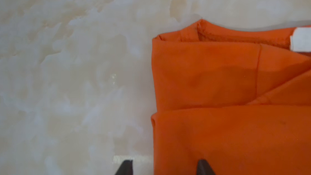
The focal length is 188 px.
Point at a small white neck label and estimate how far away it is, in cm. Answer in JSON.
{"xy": [309, 43], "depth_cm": 14.3}
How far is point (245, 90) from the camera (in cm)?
14.7
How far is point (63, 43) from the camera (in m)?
0.190
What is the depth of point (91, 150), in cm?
17.7
